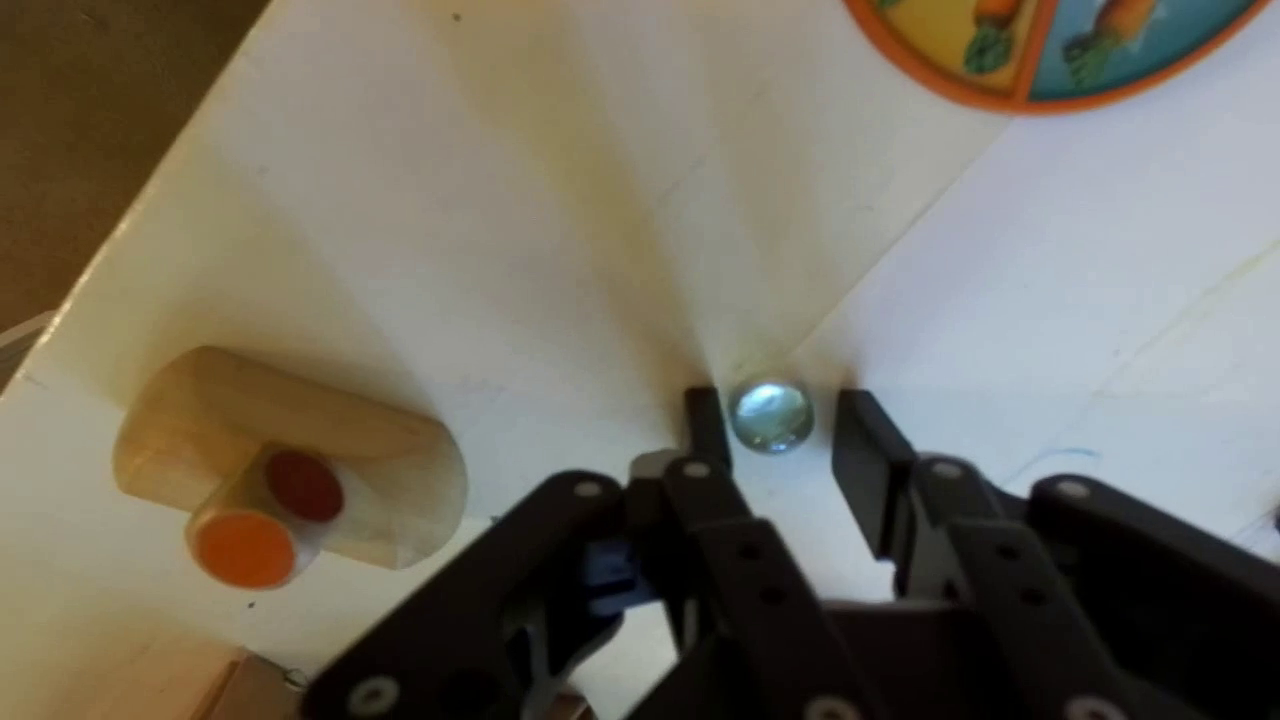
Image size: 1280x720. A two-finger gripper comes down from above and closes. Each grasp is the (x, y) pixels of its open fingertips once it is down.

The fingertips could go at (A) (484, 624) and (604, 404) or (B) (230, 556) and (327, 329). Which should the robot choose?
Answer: B

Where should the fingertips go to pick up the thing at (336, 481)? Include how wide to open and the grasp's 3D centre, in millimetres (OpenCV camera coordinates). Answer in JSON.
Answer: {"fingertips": [[145, 540], [446, 375]], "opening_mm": 79, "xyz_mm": [-75, 21, 154]}

